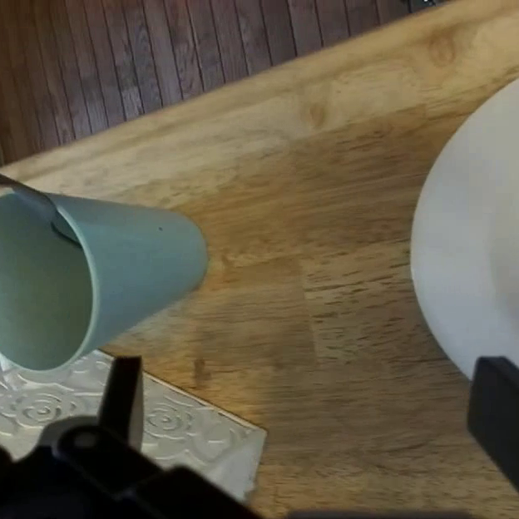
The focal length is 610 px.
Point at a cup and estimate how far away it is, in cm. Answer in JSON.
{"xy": [61, 294], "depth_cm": 34.1}
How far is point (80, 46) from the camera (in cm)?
162.0
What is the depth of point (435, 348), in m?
0.326
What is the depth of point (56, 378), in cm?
39.3
